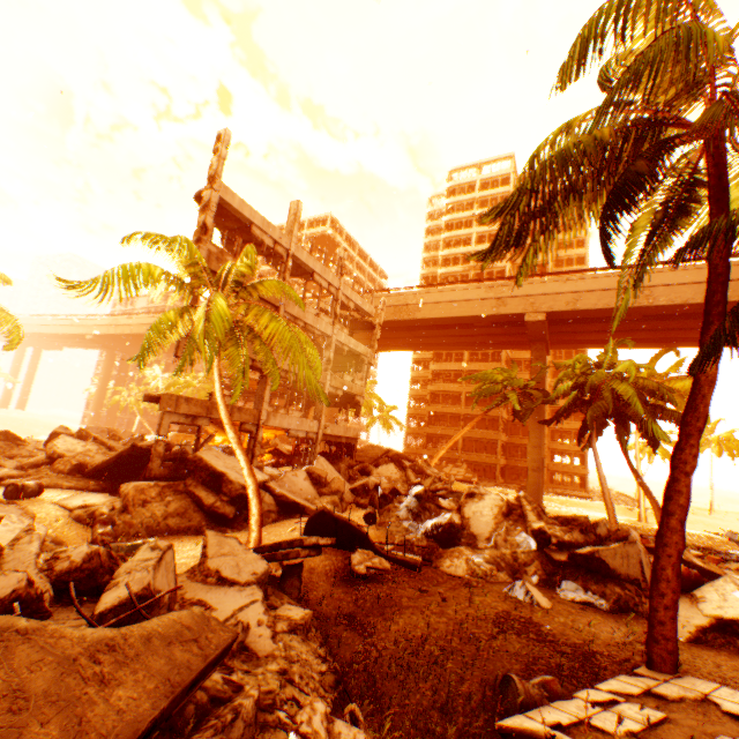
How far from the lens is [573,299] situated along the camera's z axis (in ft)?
99.8

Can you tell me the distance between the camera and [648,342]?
3575cm

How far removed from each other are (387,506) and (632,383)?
17.0 meters

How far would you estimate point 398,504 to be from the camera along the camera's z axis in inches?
632

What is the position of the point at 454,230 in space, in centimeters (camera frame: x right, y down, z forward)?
(1306, -2142, 5688)

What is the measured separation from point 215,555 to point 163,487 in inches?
260

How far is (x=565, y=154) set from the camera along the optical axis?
21.8ft

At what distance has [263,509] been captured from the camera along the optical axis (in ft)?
43.0

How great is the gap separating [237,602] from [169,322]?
668 centimetres

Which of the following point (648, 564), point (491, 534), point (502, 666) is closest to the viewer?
point (502, 666)

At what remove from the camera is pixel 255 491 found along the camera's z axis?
1043cm

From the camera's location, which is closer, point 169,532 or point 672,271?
point 169,532

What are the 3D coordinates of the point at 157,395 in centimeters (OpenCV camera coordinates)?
(-843, 103, 1470)

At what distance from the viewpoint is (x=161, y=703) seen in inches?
128

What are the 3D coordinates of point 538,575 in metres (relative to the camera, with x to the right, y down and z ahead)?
(4.90, 5.97, 10.70)

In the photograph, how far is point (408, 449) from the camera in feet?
188

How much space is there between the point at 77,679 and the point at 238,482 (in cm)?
993

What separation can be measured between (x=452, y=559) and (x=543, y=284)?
26.9m

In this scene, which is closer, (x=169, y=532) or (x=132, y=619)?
(x=132, y=619)

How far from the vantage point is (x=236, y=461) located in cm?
1472

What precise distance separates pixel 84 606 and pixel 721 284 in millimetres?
11021

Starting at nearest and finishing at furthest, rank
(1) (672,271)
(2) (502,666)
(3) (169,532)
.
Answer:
(2) (502,666)
(3) (169,532)
(1) (672,271)

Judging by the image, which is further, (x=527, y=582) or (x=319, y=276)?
(x=319, y=276)
